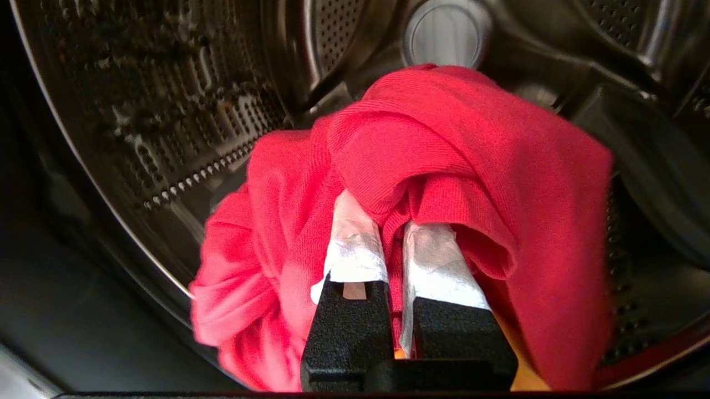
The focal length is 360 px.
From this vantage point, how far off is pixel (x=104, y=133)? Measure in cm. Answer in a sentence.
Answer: It's roughly 30.6 cm from the lens.
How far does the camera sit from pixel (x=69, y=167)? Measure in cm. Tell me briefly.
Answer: Estimated at 27.0 cm.
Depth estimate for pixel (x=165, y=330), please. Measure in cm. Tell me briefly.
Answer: 27.4 cm.
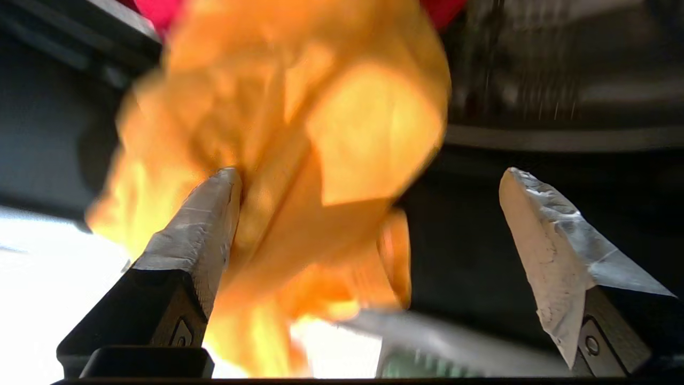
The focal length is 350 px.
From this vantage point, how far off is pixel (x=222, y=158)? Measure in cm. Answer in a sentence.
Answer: It's roughly 11.9 cm from the lens.
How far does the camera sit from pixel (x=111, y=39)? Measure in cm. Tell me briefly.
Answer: Estimated at 16.6 cm.
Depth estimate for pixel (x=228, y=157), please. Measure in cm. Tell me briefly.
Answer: 11.9 cm.
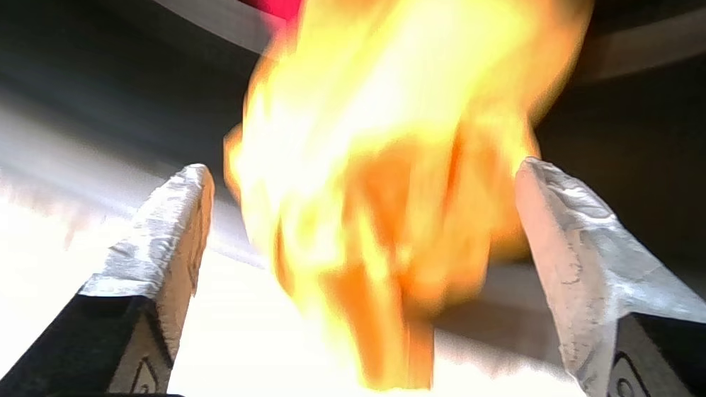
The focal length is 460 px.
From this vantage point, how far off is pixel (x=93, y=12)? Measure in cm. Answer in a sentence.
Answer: It's roughly 23.0 cm from the lens.
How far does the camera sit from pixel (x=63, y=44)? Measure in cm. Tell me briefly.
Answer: Estimated at 21.9 cm.
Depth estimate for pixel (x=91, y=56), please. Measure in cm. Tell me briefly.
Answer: 22.6 cm.
